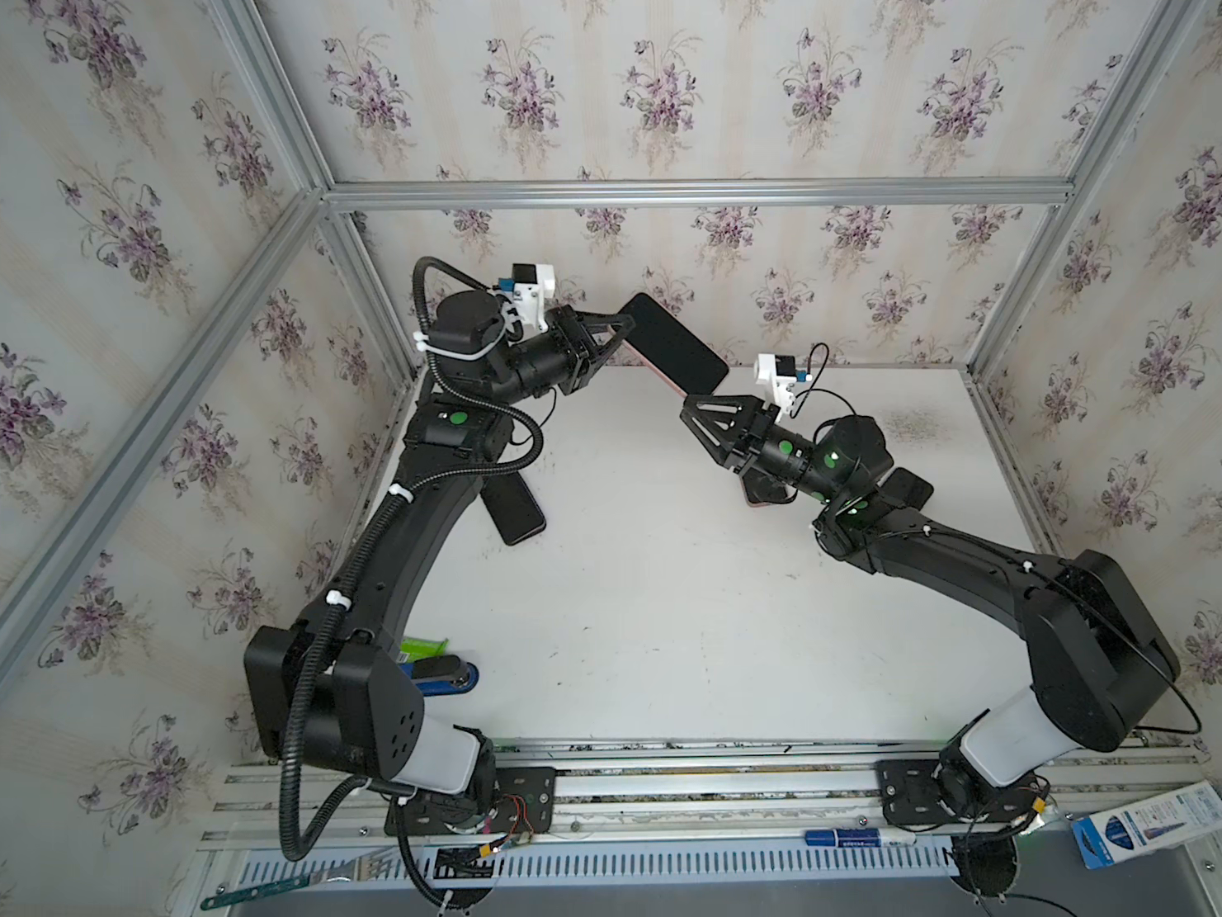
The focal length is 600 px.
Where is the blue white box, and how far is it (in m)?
(1111, 834), 0.713 m
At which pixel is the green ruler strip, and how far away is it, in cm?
(283, 883), 68.3 cm
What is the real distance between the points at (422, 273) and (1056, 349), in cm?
103.9
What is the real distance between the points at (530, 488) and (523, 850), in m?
0.519
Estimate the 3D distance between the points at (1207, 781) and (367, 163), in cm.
148.4
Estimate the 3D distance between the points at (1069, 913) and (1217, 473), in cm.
53.9
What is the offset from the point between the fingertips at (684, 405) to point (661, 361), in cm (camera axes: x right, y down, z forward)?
-2.7, -5.0, -0.9
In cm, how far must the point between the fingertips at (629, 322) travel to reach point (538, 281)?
11.3
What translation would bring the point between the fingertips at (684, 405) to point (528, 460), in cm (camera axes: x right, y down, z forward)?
-14.5, 5.5, -15.6
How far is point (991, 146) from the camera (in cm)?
96.5
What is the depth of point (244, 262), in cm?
80.8
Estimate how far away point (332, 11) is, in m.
0.835
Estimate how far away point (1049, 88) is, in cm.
89.2
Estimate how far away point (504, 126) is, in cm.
95.8
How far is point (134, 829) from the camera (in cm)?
63.1
